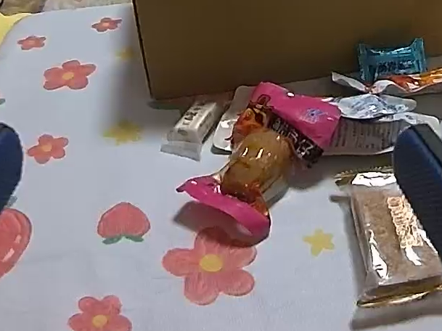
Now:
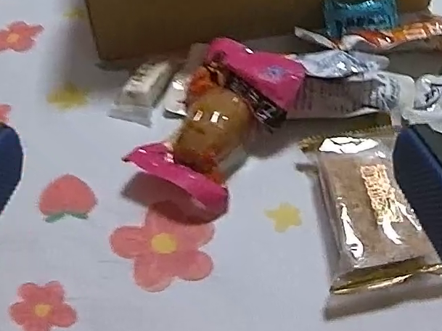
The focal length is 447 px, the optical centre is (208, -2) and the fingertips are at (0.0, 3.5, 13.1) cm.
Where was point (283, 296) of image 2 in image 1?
[315, 309]
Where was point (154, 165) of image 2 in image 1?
[205, 195]
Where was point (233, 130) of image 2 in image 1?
[275, 165]
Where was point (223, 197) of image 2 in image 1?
[266, 223]
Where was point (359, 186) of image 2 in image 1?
[385, 215]
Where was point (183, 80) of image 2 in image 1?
[230, 119]
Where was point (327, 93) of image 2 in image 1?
[360, 132]
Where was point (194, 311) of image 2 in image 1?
[236, 321]
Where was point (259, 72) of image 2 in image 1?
[299, 114]
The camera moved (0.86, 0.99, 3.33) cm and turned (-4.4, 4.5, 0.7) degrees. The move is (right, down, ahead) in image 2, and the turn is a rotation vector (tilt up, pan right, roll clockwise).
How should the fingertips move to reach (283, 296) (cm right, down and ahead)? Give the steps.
Same point in image 1: (315, 309)
Lens distortion: too large to triangulate
Depth by eye ~ 17.9 cm
Right of the camera ~ 3.6 cm
Down from the camera ~ 14.5 cm
Offset = (right, down, depth) - fingertips = (3.6, 14.5, 17.9) - (0.0, 3.5, 13.1) = (3.6, 11.0, 4.8) cm
Would closing now pinch that exact spot? no
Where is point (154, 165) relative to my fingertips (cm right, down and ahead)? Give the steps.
Same point in image 1: (205, 195)
Lens distortion: too large to triangulate
Depth by eye ~ 23.4 cm
Right of the camera ~ -3.0 cm
Down from the camera ~ 9.3 cm
Offset = (right, down, depth) - fingertips = (-3.0, 9.3, 23.4) - (0.0, 3.5, 13.1) = (-3.0, 5.8, 10.3) cm
Would closing now pinch that exact spot? no
